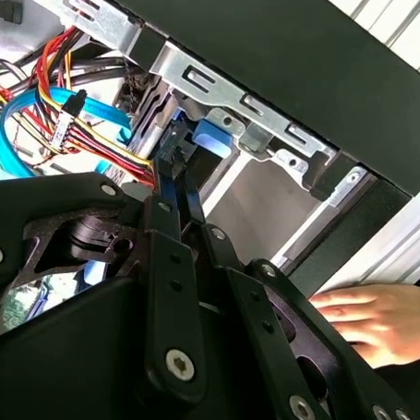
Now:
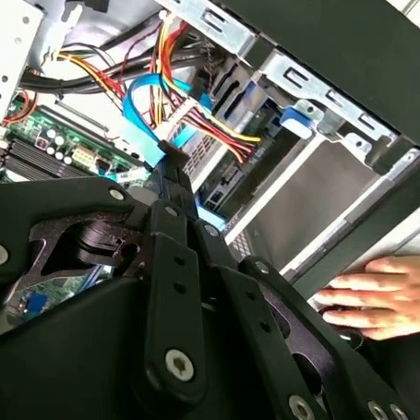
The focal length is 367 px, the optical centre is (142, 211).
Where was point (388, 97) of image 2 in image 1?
[316, 102]
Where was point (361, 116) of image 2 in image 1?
[288, 128]
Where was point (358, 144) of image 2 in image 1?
[292, 163]
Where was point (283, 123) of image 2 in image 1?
[197, 139]
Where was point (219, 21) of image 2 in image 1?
[89, 7]
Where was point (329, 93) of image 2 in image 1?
[244, 99]
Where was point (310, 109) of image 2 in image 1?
[228, 120]
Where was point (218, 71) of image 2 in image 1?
[147, 85]
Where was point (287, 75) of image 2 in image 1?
[187, 76]
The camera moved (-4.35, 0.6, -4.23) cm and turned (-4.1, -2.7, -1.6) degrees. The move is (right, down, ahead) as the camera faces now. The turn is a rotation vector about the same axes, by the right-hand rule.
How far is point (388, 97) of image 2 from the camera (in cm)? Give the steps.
Match in image 1: (316, 102)
Lens distortion: small
With the camera's turn undone = (316, 102) rotated by (4.1, 2.7, 1.6) degrees = (346, 75)
Disparity in x = 346 - 388 = -42 px
Pixels from centre = 346 - 142 = 204 px
Depth = (focal length * move right - pixels from centre * move ahead) / disparity = (367 * (-4.35) - 204 * (-4.23)) / (-42) = (-1596.45 - (-862.92)) / (-42) = -733.53 / (-42) = 17.5 cm
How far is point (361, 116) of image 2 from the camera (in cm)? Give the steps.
Match in image 1: (288, 128)
Lens distortion: small
With the camera's turn undone = (288, 128) rotated by (4.1, 2.7, 1.6) degrees = (314, 102)
Disparity in x = 314 - 361 = -47 px
Pixels from centre = 314 - 142 = 172 px
Depth = (focal length * move right - pixels from centre * move ahead) / disparity = (367 * (-4.35) - 172 * (-4.23)) / (-47) = (-1596.45 - (-727.56)) / (-47) = -868.89 / (-47) = 18.5 cm
